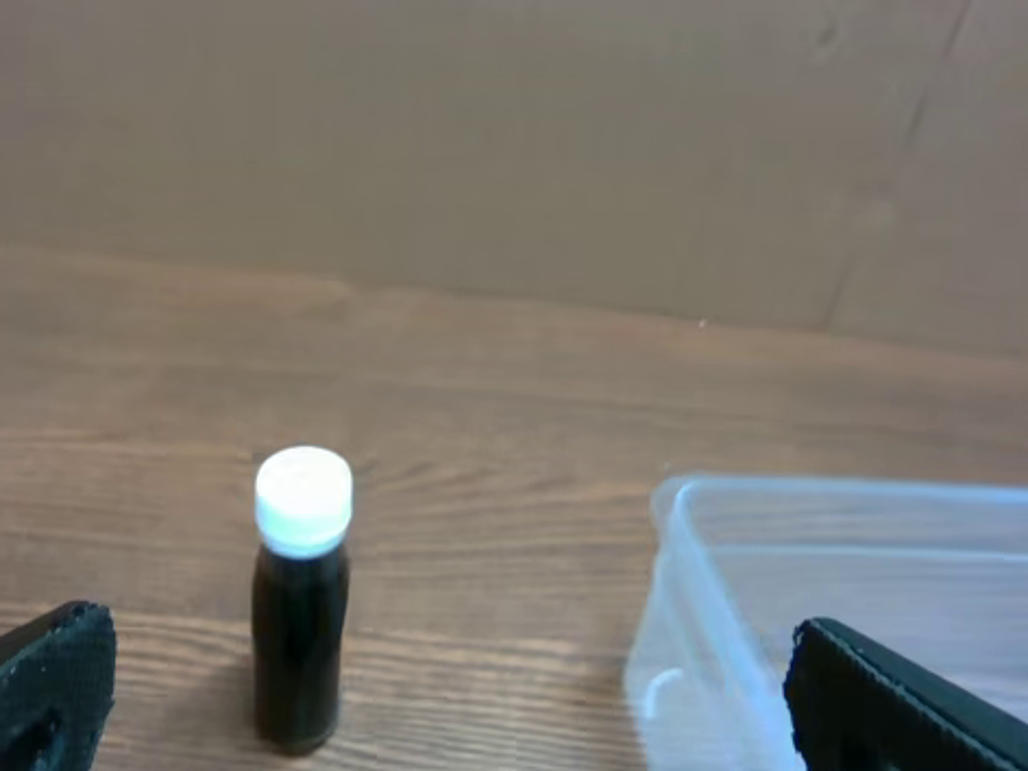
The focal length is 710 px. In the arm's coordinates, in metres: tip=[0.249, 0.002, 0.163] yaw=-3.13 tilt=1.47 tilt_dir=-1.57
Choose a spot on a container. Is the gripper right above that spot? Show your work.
Container: pixel (985, 576)
Where the gripper would land: below the picture
Error right in the picture: about 0.248 m
Error up in the picture: about 0.151 m
Picture right, in the arm's axes = (cos(yaw), sin(yaw)) = (cos(-3.13), sin(-3.13)) = (-1.000, -0.012)
Picture up, in the arm's axes = (-sin(yaw), cos(yaw)) = (0.012, -1.000)
Move = error right * picture right + error up * picture up = 0.248 * (-1.000, -0.012) + 0.151 * (0.012, -1.000) = (-0.246, -0.154) m
Target = tip + move = (0.249, 0.002) + (-0.246, -0.154) = (0.003, -0.152) m
Distance to move = sqrt((-0.246)^2 + (-0.154)^2) = 0.290 m
Lined up (within 0.02 m)? 0.290 >= 0.02, so no
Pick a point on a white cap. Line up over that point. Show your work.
White cap: pixel (303, 488)
Where the gripper would land: below the picture
Error right in the picture: about -0.036 m
Error up in the picture: about 0.105 m
Picture right, in the arm's axes = (cos(yaw), sin(yaw)) = (cos(-3.13), sin(-3.13)) = (-1.000, -0.012)
Picture up, in the arm's axes = (-sin(yaw), cos(yaw)) = (0.012, -1.000)
Move = error right * picture right + error up * picture up = -0.036 * (-1.000, -0.012) + 0.105 * (0.012, -1.000) = (0.037, -0.105) m
Target = tip + move = (0.249, 0.002) + (0.037, -0.105) = (0.286, -0.103) m
Distance to move = sqrt(0.037^2 + (-0.105)^2) = 0.111 m
Lined up before the move (within 0.02 m)? 0.111 >= 0.02, so no
